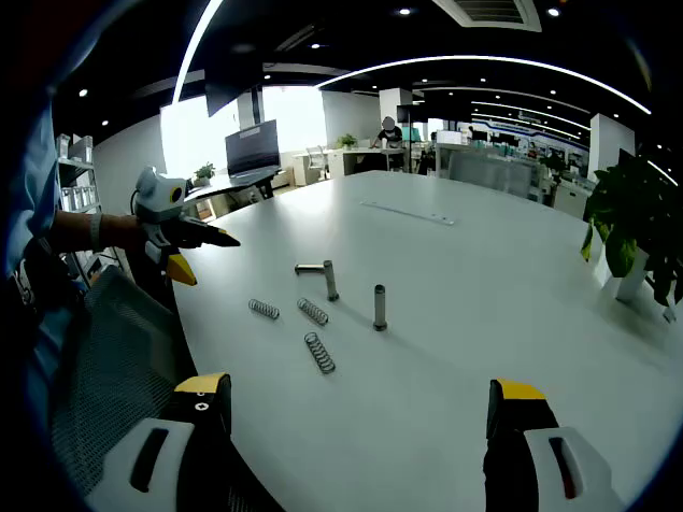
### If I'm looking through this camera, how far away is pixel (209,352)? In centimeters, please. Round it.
24 cm

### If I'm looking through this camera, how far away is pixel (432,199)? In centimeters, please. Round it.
70 cm

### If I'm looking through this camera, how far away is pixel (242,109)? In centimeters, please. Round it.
326 cm

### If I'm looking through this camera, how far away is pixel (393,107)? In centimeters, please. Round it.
395 cm

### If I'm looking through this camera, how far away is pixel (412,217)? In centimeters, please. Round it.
56 cm

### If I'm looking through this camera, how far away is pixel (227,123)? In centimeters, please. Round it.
324 cm

